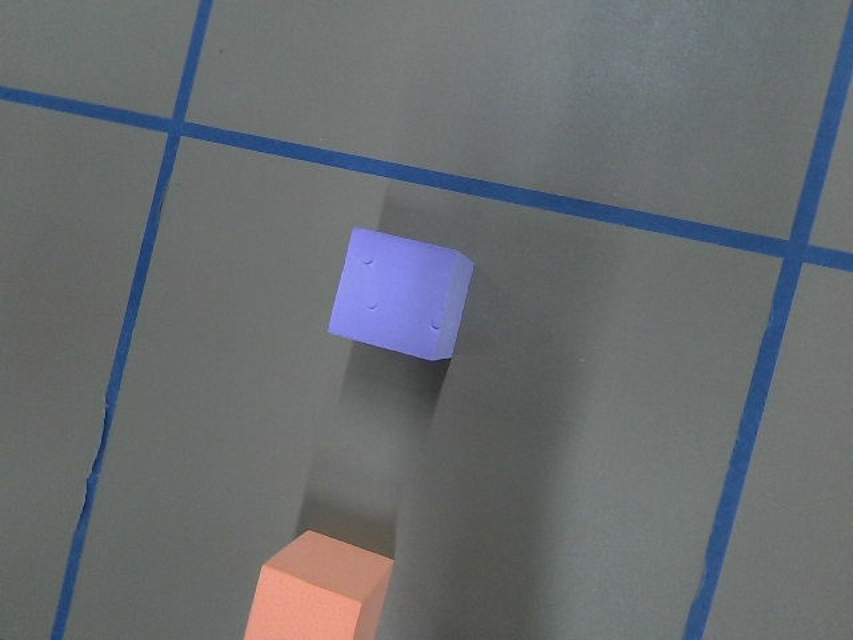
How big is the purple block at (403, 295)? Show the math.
Real span ≈ 7.3 cm
Opposite edges: (341, 280), (461, 310)
Span in pixels = √((461 - 341)² + (310 - 280)²) = 124 px
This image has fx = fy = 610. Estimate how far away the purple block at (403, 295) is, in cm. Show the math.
Depth = focal length × real span / span in pixels = 610 × 7.3 / 124 = 35.9 cm
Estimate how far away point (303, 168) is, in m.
0.410
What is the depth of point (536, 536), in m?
0.372
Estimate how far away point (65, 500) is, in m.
0.444
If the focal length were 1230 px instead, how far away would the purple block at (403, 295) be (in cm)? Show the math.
Depth = focal length × real span / span in pixels = 1230 × 7.3 / 124 = 72.4 cm
